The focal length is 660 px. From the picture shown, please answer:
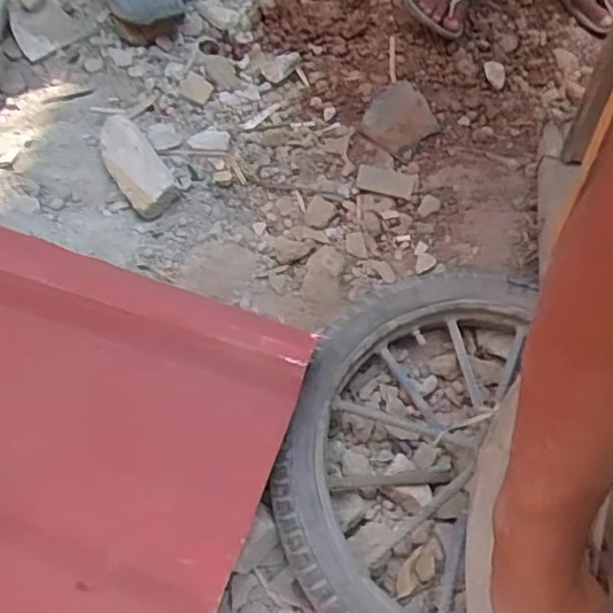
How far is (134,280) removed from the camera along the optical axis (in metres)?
0.87

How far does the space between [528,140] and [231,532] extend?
84.6cm

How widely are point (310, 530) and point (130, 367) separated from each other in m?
0.30

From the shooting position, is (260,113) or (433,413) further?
(260,113)

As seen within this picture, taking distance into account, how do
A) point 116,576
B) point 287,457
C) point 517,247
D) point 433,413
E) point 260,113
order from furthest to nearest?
point 260,113, point 517,247, point 433,413, point 287,457, point 116,576

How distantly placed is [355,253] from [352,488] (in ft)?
1.21

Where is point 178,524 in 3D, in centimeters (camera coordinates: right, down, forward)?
(-14.3, 24.2, 73.1)

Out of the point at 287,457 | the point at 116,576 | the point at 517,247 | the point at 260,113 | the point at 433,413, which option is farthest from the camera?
the point at 260,113

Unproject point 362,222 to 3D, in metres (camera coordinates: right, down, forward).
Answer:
(0.090, -0.137, 1.066)

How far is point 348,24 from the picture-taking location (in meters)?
1.24

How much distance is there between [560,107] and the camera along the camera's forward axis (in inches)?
47.31

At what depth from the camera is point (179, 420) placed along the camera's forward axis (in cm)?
78.6

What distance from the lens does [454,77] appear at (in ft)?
3.94

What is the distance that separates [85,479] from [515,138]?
2.948ft

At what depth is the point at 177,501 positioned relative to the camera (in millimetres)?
746

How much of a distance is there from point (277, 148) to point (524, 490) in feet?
2.98

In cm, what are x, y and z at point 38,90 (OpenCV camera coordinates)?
(-49.2, -39.8, 120.6)

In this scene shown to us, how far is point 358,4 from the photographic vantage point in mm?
1265

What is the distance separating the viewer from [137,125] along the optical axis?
1141 mm

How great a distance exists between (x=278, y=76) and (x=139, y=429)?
2.410 feet

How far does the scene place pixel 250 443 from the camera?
764 millimetres

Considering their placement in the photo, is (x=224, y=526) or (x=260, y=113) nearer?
(x=224, y=526)
